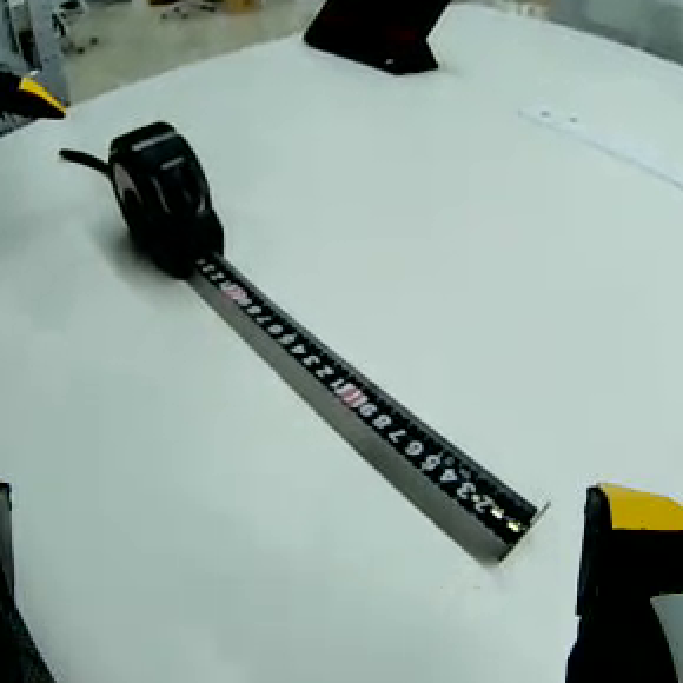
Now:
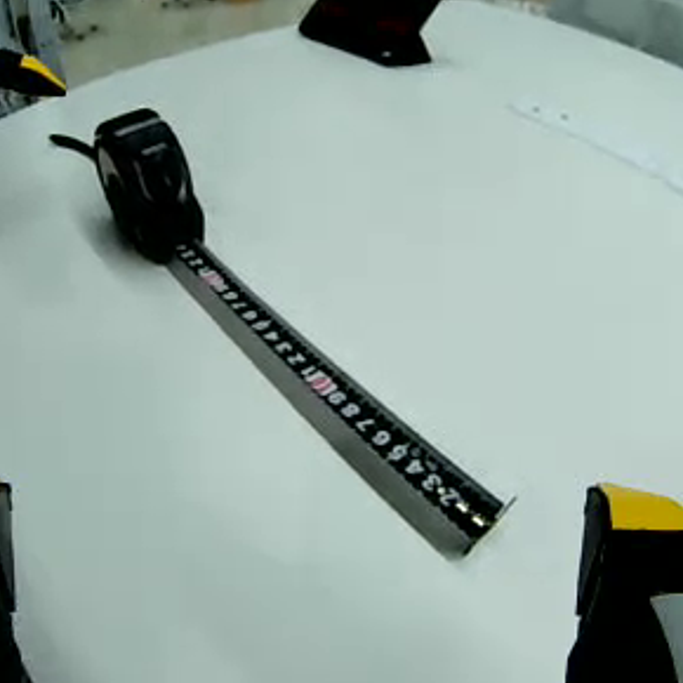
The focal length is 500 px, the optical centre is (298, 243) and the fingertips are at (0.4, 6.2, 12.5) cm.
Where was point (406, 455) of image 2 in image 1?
[439, 464]
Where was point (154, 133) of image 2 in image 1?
[171, 147]
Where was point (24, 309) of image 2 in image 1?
[38, 325]
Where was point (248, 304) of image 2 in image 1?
[273, 318]
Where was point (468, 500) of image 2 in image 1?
[502, 506]
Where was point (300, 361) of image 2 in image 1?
[328, 374]
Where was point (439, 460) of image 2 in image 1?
[473, 468]
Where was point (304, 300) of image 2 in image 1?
[325, 307]
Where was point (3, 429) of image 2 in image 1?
[17, 443]
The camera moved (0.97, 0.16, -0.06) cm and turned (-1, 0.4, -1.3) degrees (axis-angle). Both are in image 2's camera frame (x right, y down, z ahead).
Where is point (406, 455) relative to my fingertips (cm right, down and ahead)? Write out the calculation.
Same point in image 1: (439, 464)
Lens distortion: too large to triangulate
Estimated depth ≈ 19.3 cm
Right of the camera ≈ 4.5 cm
Down from the camera ≈ 8.9 cm
From the fingertips = (right, down, depth) − fingertips = (4.5, 8.9, 19.3) − (0.4, 6.2, 12.5) = (4.1, 2.7, 6.8) cm
Would the fingertips close on that exact spot? no
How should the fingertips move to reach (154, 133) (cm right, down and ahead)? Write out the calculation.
Same point in image 1: (171, 147)
Lens distortion: too large to triangulate
Estimated depth ≈ 29.0 cm
Right of the camera ≈ -8.8 cm
Down from the camera ≈ -6.7 cm
From the fingertips = (right, down, depth) − fingertips = (-8.8, -6.7, 29.0) − (0.4, 6.2, 12.5) = (-9.2, -12.9, 16.5) cm
Would the fingertips close on that exact spot? no
